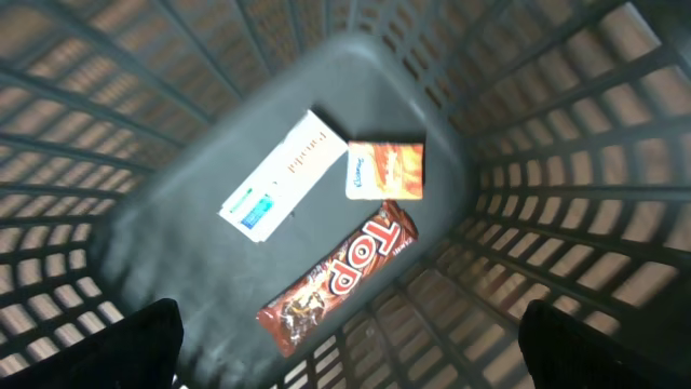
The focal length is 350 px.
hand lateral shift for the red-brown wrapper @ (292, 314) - Left: 0.05m.
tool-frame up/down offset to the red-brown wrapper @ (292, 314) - Down: 0.18m.
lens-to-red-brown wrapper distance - 0.34m.
